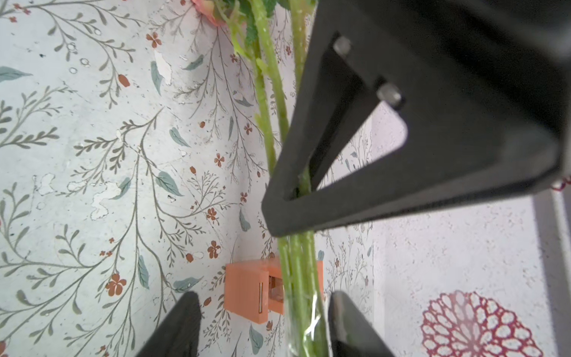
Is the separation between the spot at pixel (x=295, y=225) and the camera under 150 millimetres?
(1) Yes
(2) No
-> 1
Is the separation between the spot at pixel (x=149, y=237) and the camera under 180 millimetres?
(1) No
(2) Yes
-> 1
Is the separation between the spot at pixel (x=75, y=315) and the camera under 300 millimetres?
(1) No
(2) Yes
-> 2
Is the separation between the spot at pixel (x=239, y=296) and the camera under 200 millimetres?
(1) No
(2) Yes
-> 1
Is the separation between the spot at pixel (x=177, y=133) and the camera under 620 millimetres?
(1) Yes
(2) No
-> 1
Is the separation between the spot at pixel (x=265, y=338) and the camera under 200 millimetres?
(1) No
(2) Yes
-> 1
